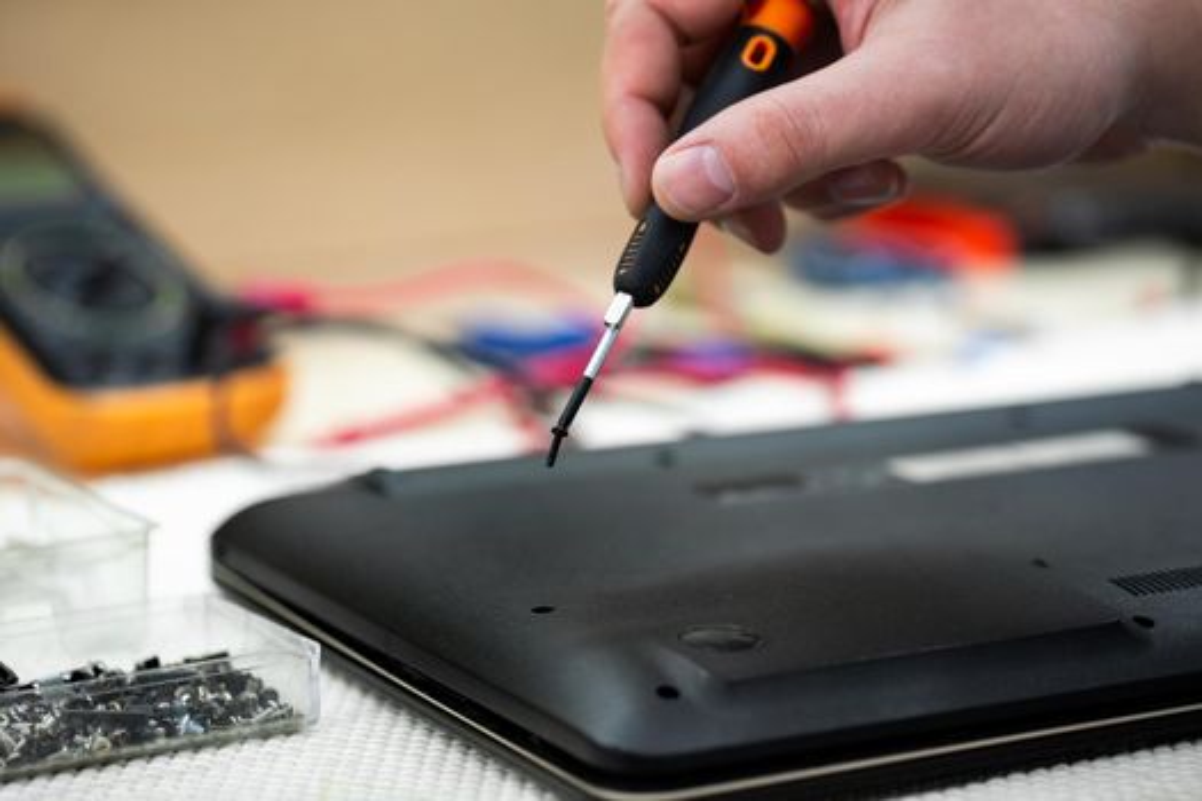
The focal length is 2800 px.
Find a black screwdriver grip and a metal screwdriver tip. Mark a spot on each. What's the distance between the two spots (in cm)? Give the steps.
Black screwdriver grip: at (710, 99), depth ≈ 69.0 cm
Metal screwdriver tip: at (591, 371), depth ≈ 64.9 cm
Gap across the image ≈ 7.4 cm
Depth gap = 69.0 - 64.9 = 4.1 cm
Distance = sqrt(gap across the image^2 + depth gap^2) = sqrt(7.4^2 + 4.1^2) = 8.5 cm
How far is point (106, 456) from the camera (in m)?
0.890
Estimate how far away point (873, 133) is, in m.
0.669
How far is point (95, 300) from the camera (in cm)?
94.5
